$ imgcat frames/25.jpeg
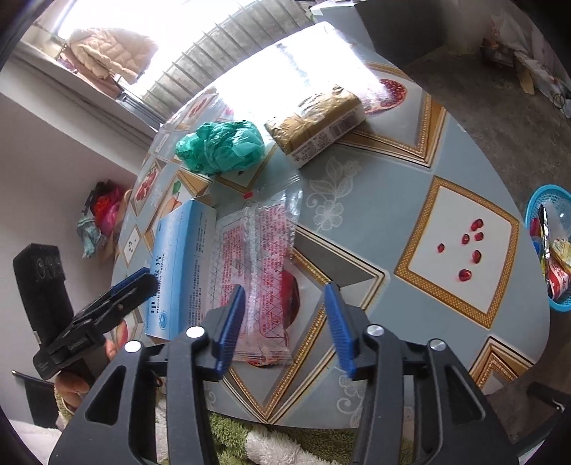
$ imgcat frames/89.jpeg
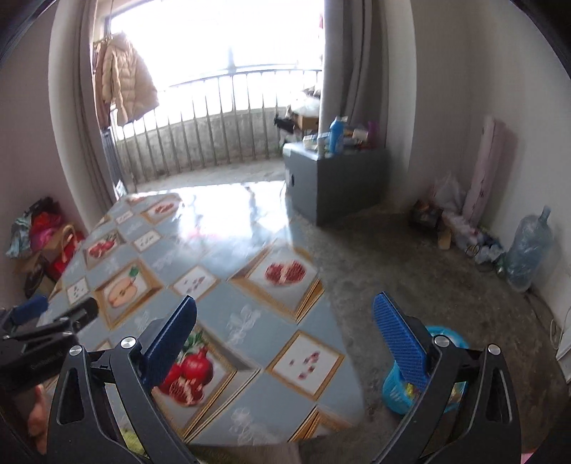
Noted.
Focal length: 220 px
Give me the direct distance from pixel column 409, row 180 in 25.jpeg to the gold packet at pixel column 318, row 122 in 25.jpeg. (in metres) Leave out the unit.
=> 0.077
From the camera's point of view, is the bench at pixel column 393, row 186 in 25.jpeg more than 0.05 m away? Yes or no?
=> yes
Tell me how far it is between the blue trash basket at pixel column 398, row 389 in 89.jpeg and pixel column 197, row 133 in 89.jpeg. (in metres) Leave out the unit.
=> 2.555
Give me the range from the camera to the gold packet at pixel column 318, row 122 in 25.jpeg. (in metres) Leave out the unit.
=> 0.146
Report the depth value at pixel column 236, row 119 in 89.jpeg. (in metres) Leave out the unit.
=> 2.089
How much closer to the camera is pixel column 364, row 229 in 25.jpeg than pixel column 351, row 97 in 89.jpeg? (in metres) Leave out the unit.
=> 1.076
